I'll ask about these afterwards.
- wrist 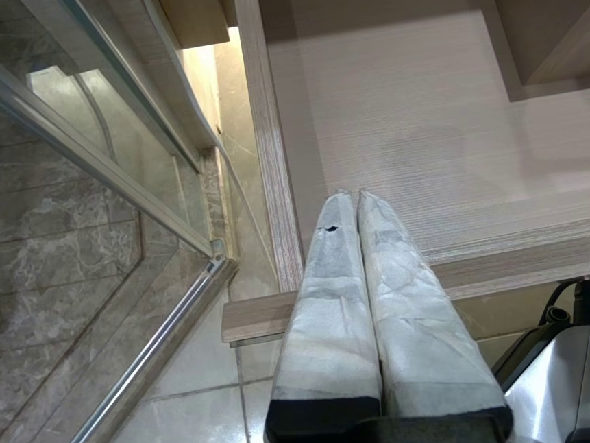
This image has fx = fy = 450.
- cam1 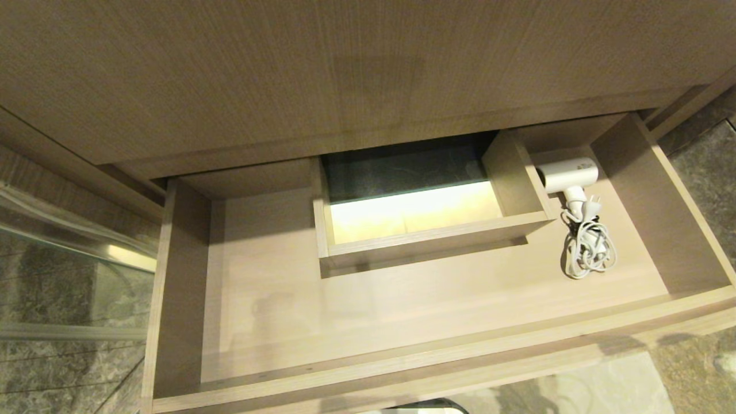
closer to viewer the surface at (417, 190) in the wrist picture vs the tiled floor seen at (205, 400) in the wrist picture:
The surface at (417, 190) in the wrist picture.
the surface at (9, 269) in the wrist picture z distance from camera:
0.61 metres.
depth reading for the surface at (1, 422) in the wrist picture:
0.56 metres.
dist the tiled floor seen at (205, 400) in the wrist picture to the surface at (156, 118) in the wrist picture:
0.36 metres.
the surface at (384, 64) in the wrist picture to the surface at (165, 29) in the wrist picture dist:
0.22 metres.
